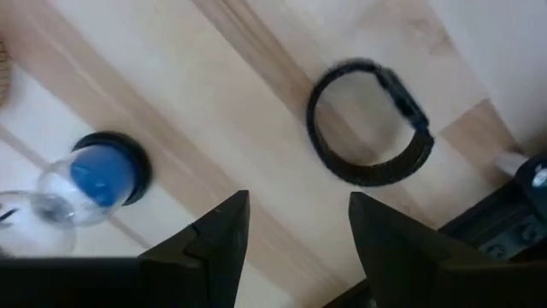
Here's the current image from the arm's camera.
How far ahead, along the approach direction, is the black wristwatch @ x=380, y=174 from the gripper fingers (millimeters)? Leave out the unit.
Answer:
42
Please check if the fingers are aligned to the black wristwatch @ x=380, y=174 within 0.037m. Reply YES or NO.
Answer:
NO
